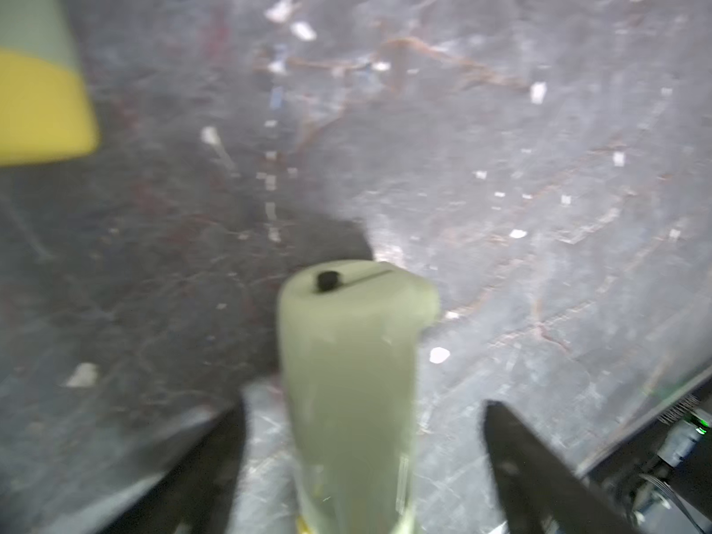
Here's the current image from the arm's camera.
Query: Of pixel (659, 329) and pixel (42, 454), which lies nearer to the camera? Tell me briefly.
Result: Measured from the camera, the closer of pixel (659, 329) and pixel (42, 454) is pixel (42, 454).
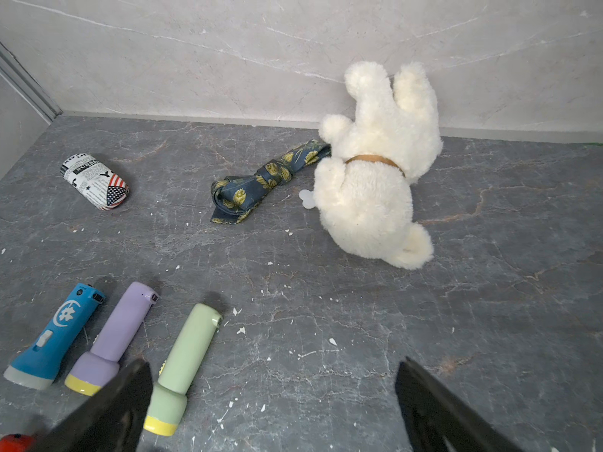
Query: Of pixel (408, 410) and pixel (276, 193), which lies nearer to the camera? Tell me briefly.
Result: Measured from the camera, the closer of pixel (408, 410) and pixel (276, 193) is pixel (408, 410).
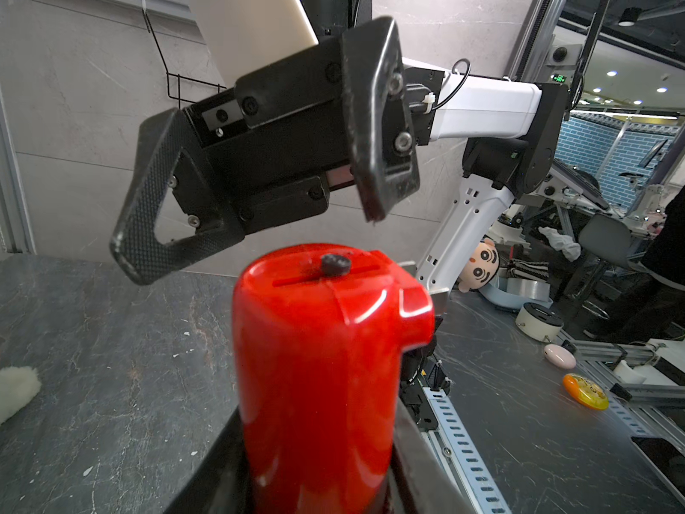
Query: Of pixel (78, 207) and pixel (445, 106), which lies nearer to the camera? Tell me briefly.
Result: Measured from the camera, the closer of pixel (78, 207) and pixel (445, 106) is pixel (445, 106).
